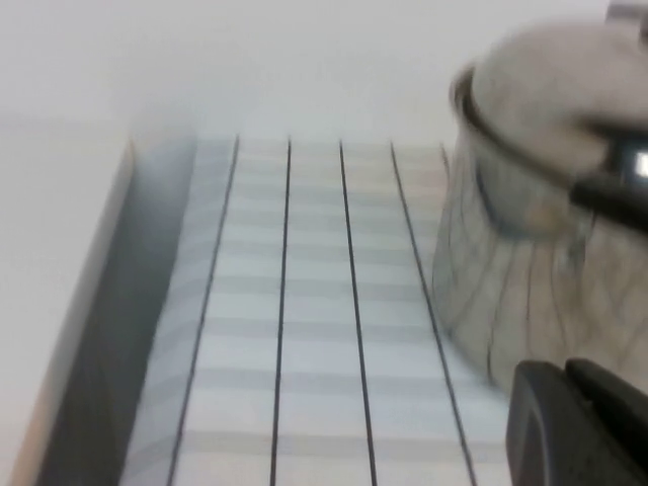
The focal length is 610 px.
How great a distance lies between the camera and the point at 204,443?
1.022ft

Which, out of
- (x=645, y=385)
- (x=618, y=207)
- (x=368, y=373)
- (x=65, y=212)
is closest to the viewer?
(x=618, y=207)

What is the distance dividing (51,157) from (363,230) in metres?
0.298

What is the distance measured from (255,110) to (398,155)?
14.3cm

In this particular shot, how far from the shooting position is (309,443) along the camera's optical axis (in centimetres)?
31.5

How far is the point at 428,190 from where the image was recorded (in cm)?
54.0

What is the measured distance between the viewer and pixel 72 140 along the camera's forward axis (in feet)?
1.931

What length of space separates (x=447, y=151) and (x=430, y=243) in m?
0.168

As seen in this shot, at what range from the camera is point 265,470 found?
0.987 ft

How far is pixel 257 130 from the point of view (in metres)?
0.597

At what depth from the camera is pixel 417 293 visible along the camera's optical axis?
420 mm

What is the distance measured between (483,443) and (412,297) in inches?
4.68

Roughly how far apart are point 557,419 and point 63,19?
564 millimetres

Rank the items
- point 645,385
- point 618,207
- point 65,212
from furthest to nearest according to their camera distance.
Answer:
1. point 65,212
2. point 645,385
3. point 618,207

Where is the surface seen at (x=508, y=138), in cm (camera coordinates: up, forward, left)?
(5.7, 30.8, -9.4)

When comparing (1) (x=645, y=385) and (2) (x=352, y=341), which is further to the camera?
(2) (x=352, y=341)

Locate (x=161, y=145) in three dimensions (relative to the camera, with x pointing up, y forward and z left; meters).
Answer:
(0.105, 0.607, 0.157)

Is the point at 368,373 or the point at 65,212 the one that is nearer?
the point at 368,373

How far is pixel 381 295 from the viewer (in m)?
0.415

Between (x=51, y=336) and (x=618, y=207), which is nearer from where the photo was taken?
(x=618, y=207)

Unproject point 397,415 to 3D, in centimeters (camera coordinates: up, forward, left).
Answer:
(-9.0, 33.4, -4.2)

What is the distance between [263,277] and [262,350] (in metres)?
0.070

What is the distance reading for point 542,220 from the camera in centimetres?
28.3
